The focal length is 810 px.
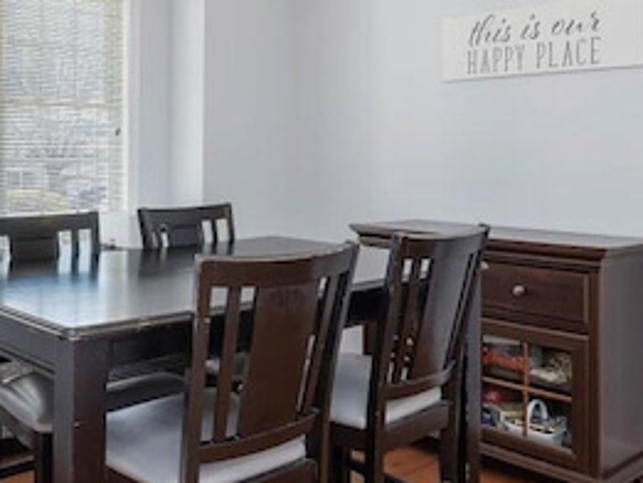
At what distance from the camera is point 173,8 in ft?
13.4

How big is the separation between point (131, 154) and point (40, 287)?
6.93 feet

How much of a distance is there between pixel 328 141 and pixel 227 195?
0.61m

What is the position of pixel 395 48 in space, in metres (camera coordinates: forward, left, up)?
(3.90, -0.35, 0.95)

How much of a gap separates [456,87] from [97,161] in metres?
1.75

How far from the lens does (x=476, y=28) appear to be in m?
3.57

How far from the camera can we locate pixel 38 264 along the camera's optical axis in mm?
2358

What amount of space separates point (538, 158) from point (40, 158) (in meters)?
2.22

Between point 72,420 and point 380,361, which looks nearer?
point 72,420

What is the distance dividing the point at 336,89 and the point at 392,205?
0.70 m

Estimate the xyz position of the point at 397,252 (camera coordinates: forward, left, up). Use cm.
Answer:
(200, -18, -2)

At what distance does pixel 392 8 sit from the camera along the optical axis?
390cm

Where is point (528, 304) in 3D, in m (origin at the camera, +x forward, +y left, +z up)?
(3.02, -0.72, -0.21)

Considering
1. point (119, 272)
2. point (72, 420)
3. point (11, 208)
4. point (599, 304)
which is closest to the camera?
point (72, 420)

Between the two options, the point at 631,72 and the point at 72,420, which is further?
the point at 631,72

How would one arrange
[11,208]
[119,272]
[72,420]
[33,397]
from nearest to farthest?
[72,420] → [33,397] → [119,272] → [11,208]

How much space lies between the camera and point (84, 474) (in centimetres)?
155

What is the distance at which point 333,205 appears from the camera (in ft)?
14.1

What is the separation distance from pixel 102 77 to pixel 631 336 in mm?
2592

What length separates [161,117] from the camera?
4.09m

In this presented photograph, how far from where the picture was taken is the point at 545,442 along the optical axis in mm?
3039

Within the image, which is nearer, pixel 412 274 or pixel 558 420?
pixel 412 274

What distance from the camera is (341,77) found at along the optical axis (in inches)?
164
